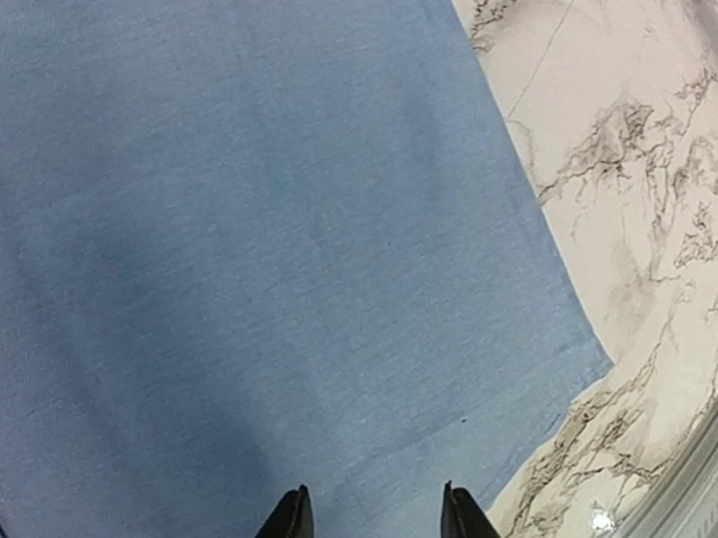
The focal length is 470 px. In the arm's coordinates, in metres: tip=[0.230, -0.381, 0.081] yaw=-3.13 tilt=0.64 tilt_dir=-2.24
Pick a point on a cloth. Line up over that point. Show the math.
Cloth: at (244, 259)
Going straight down, the gripper lands at: (294, 430)
Error right in the image ≈ -0.015 m
Error up in the image ≈ 0.059 m
Image right, in the arm's axes = (cos(yaw), sin(yaw)) = (cos(-3.13), sin(-3.13)) = (-1.000, -0.012)
Image up, in the arm's axes = (-sin(yaw), cos(yaw)) = (0.012, -1.000)
Move = error right × image right + error up × image up = -0.015 × (-1.000, -0.012) + 0.059 × (0.012, -1.000) = (0.016, -0.059) m
Target = tip + move = (0.230, -0.381) + (0.016, -0.059) = (0.246, -0.440) m
Distance to move = √(0.016² + (-0.059)²) = 0.061 m
Lined up to begin with (within 0.02 m)? 0.061 ≥ 0.02, so no
